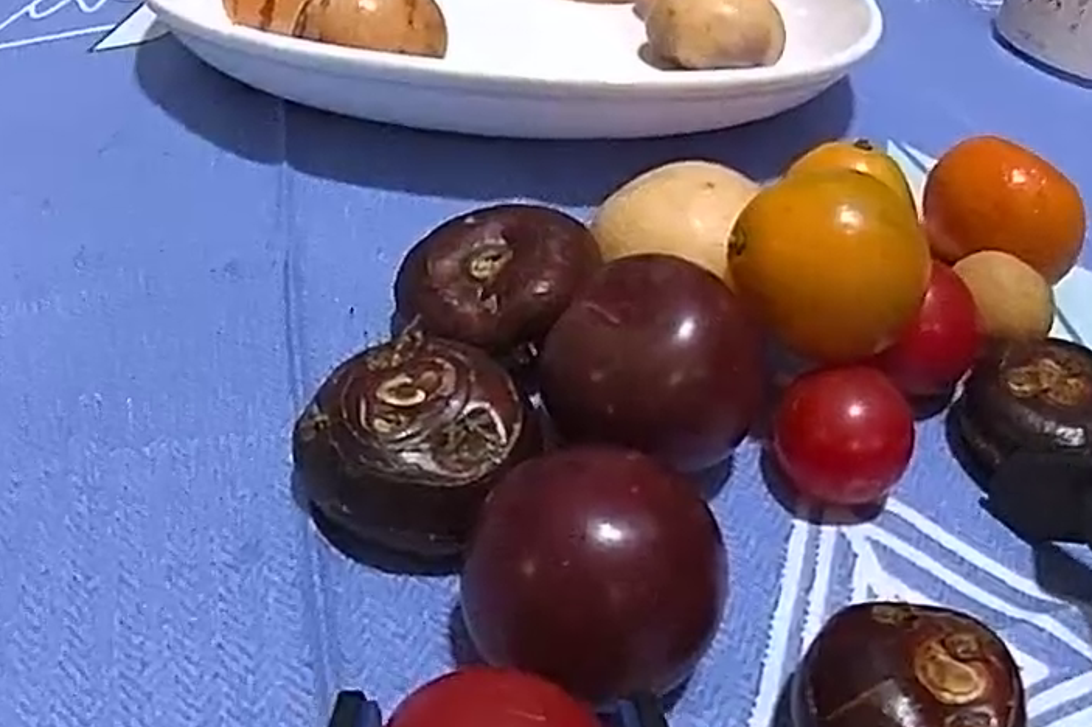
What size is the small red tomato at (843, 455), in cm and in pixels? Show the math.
Actual span ~ 2.6 cm
Edge pixels: (843, 365), (843, 505)
Span in the image = 505 - 365 = 140 px
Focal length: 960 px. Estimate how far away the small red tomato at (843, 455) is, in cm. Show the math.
Distance from the camera = focal length * actual span / span in the image = 960 * 2.6 / 140 = 17.8 cm
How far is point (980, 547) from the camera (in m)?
0.173
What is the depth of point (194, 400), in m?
0.184
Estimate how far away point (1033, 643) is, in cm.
15.6
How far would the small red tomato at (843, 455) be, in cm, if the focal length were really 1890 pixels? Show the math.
Distance from the camera = focal length * actual span / span in the image = 1890 * 2.6 / 140 = 35.1 cm
